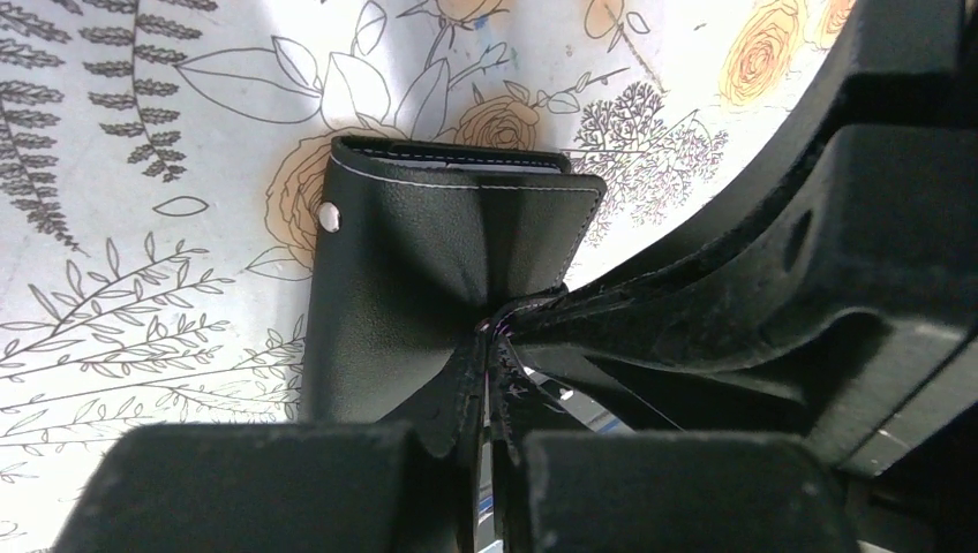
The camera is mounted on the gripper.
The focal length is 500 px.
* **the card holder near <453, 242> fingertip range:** 1.5 inches.
